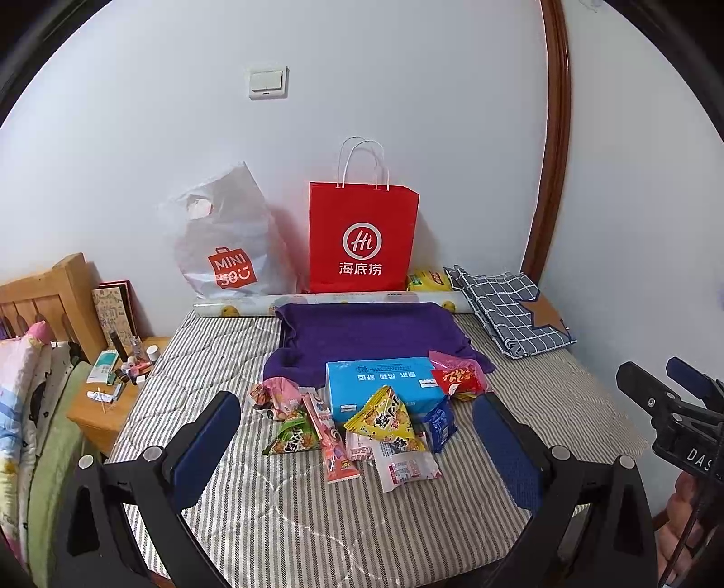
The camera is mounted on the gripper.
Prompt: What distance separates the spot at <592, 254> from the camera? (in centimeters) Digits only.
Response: 52.7

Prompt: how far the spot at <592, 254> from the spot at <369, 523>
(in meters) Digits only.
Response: 0.778

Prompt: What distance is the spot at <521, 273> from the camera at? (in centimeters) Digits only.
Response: 71.8

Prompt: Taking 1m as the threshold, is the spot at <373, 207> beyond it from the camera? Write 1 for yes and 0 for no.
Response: 0

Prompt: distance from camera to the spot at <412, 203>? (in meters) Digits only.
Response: 0.542

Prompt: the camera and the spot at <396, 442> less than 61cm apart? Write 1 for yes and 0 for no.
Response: 1

